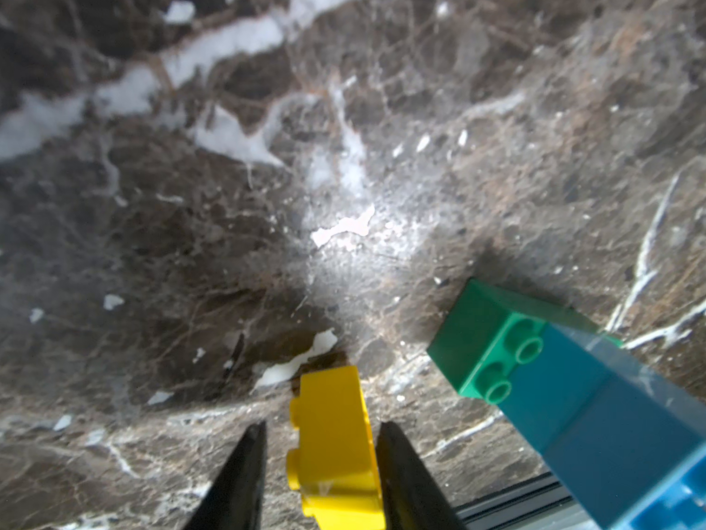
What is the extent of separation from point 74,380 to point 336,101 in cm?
9.6

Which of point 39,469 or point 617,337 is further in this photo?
point 617,337

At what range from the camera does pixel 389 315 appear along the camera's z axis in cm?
10.7

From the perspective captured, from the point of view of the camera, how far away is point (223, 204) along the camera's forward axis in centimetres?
7.1

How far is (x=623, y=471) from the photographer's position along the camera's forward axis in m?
0.083

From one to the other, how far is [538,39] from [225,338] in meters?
0.110

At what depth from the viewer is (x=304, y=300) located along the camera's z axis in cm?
9.2

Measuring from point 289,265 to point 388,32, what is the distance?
0.185ft

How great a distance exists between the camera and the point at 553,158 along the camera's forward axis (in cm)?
10.2

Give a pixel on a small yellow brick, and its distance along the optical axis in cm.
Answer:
(336, 452), 8.2 cm

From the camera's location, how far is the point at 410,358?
0.397ft

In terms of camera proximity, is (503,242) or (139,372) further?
(503,242)

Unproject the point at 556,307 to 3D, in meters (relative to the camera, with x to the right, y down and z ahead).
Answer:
(0.078, 0.015, 0.131)

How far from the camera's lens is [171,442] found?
0.321 feet

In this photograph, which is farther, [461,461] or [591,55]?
[461,461]

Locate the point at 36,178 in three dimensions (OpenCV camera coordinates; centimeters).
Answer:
(-6.3, -1.6, 5.5)

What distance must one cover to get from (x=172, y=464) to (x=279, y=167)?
0.101m

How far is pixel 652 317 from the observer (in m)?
0.169
